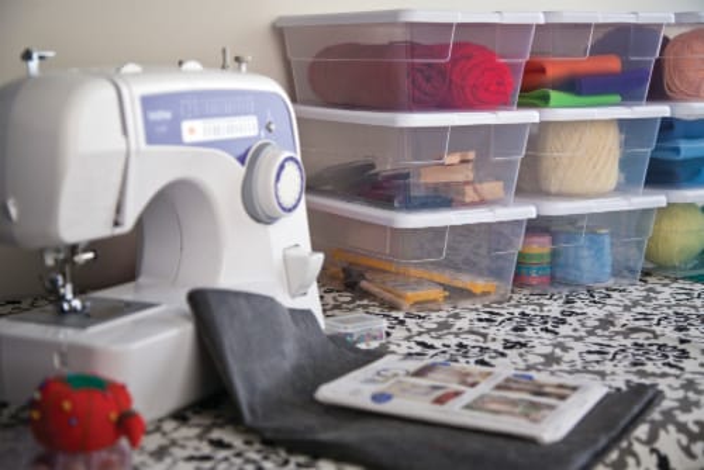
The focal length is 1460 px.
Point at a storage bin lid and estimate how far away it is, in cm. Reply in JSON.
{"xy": [404, 17], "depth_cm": 165.3}
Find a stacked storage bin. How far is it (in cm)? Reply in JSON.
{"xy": [414, 148], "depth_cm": 172.0}
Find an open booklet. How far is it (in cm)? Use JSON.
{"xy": [468, 397], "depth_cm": 138.3}
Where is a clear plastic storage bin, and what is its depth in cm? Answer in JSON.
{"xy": [409, 58], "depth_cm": 169.4}
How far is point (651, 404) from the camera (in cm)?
141.8
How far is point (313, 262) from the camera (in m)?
1.528
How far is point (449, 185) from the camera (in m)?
1.749
